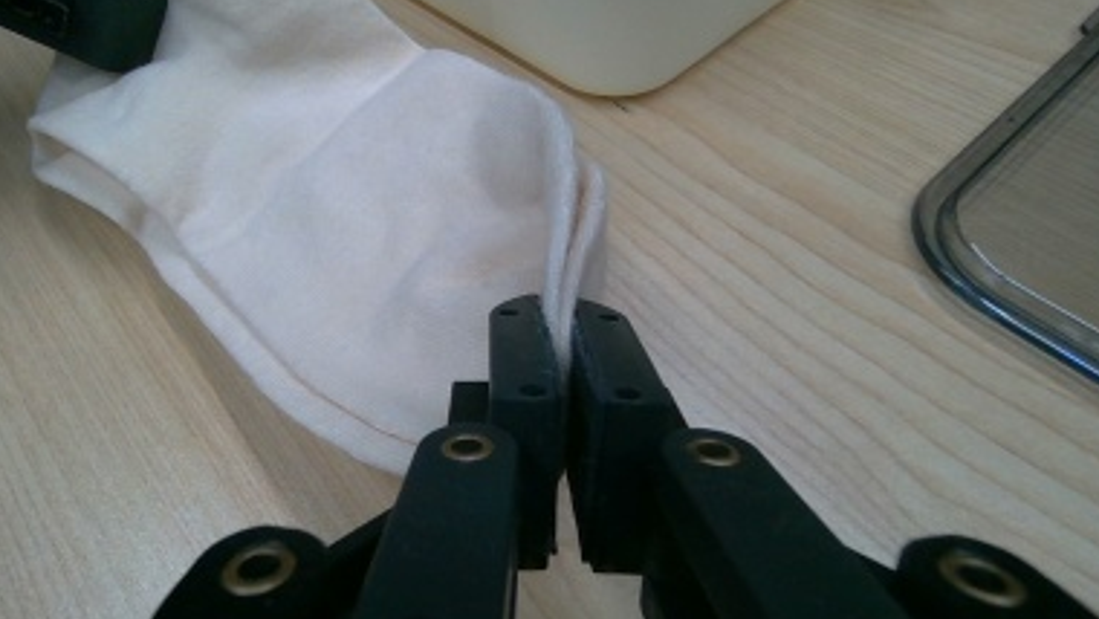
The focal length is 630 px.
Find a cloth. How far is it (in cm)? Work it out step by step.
Position in the image: (348, 183)
Opposite edges: (202, 320), (457, 55)
Size in pixels = √((457 - 202)² + (320 - 55)²) = 368 px
Actual size ≈ 9.3 cm
Depth = focal length × actual size / size in pixels = 630 × 9.3 / 368 = 15.9 cm
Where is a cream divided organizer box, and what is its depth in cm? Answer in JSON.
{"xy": [611, 36], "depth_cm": 17.3}
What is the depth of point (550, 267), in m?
0.108
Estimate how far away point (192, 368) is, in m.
0.151
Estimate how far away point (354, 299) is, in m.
0.135
